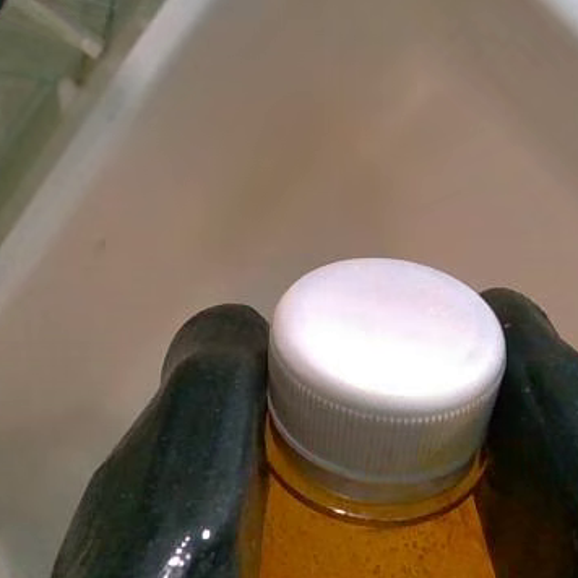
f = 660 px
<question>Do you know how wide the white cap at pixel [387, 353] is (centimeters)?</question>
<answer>2.5 cm</answer>
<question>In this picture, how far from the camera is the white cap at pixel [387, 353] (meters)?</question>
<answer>0.072 m</answer>
